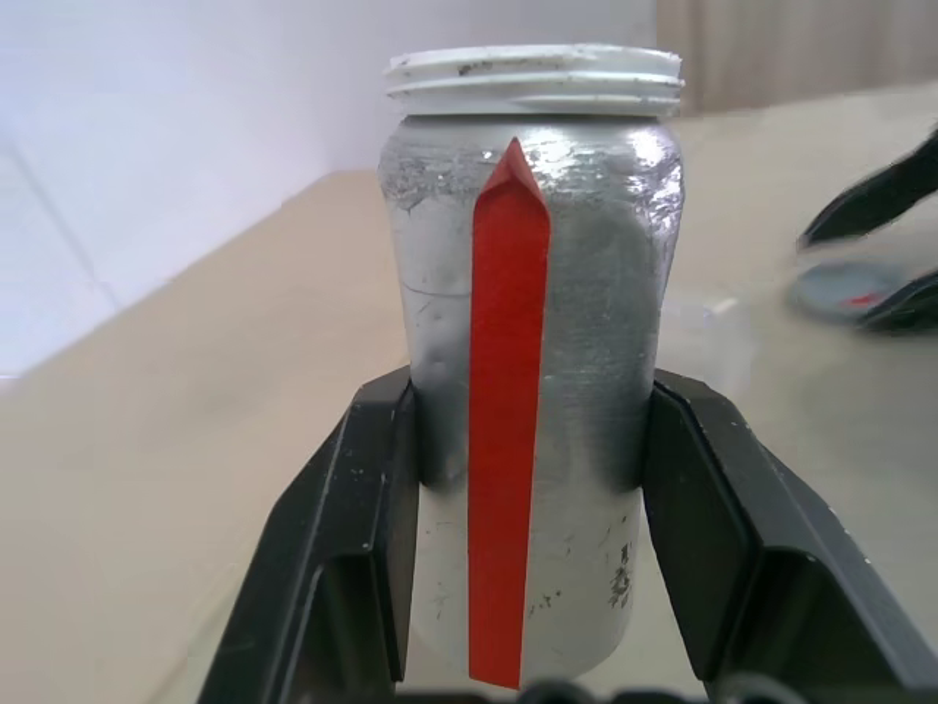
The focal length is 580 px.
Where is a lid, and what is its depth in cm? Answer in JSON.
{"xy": [562, 79], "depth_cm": 6.6}
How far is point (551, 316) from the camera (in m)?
0.071
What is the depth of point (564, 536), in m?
0.085
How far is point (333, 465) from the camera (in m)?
0.069
